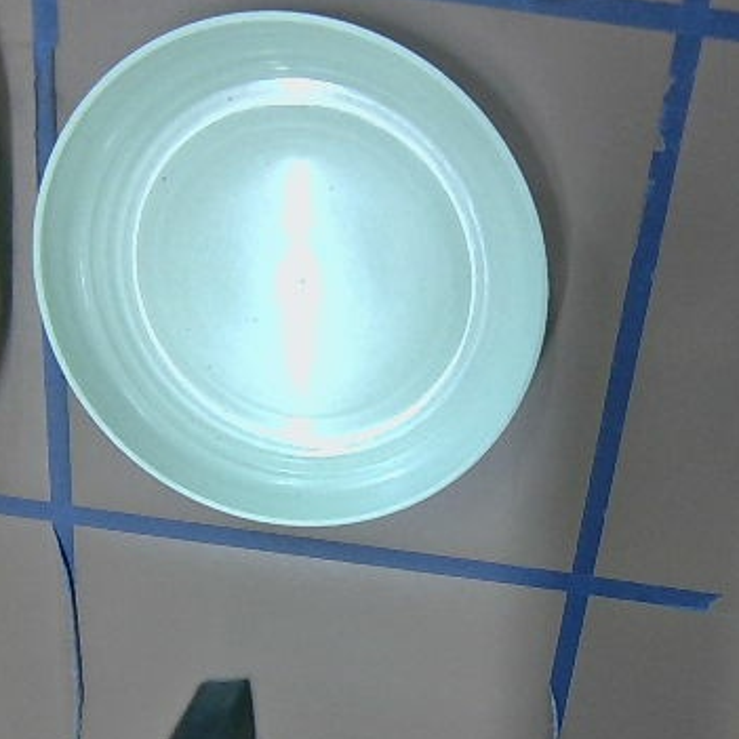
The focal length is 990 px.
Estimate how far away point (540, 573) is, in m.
0.44
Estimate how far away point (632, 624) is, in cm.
45.3
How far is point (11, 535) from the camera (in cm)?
45.1
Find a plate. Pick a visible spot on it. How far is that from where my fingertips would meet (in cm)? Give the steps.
Where the fingertips would meet: pixel (548, 699), depth ≈ 15.9 cm
Plate: pixel (295, 289), depth ≈ 39.1 cm
Forward = object depth − fingertip depth = 39.1 − 15.9 = 23.2 cm
Right of the fingertips ≈ -8.3 cm
Down from the fingertips ≈ -10.6 cm
Distance = √(forward² + right² + down²) = √(23.2² + (-8.3)² + (-10.6)²) = 26.8 cm
